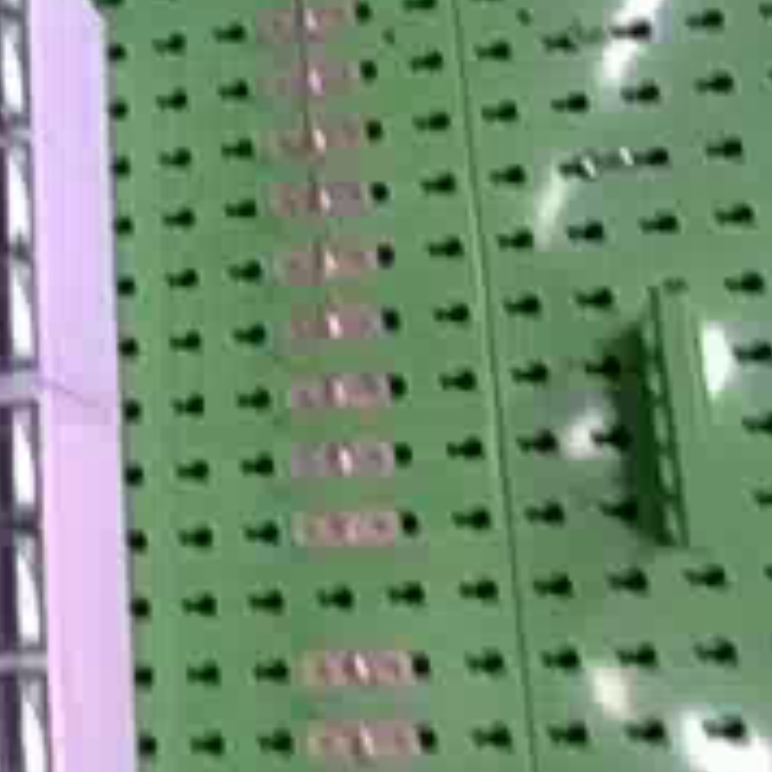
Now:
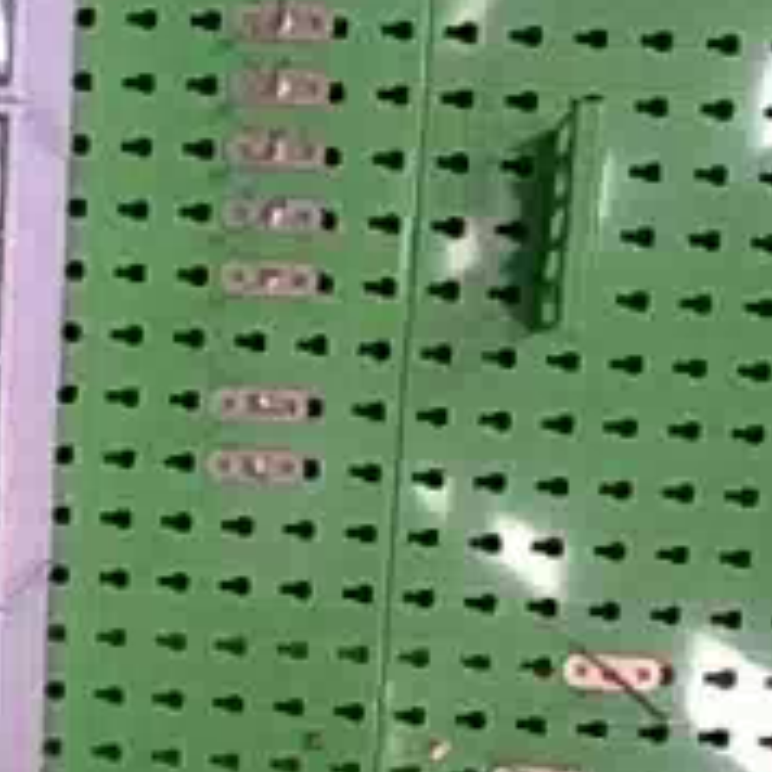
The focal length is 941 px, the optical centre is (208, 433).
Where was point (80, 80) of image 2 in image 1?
[125, 347]
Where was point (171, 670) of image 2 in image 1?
out of view
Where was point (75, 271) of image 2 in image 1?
[138, 542]
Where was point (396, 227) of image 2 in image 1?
[480, 452]
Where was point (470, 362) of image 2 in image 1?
[594, 592]
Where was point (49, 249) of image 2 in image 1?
[102, 528]
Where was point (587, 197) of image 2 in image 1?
[690, 389]
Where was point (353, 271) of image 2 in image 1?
[439, 505]
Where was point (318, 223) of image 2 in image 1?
[391, 460]
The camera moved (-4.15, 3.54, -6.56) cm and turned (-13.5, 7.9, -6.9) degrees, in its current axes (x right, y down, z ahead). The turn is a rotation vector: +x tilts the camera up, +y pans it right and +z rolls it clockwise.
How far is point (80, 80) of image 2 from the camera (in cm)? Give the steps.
In image 1: (125, 347)
Lens distortion: small
Without the rotation = (125, 347) rotated by (13.5, -7.9, 6.9) degrees = (9, 91)
Parallax in x = 9 - 80 = -71 px
Pixels from centre = 9 - 208 = -199 px
Depth = (focal length × move right - pixels from centre × move ahead) / parallax = (941 × (-4.15) - (-199) × (-6.56)) / (-71) = (-3905.15 - 1305.44) / (-71) = -5210.59 / (-71) = 73.4 cm
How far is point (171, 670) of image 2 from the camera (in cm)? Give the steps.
In image 1: out of view, so can't triangulate
Depth by eye ≈ 77.7 cm
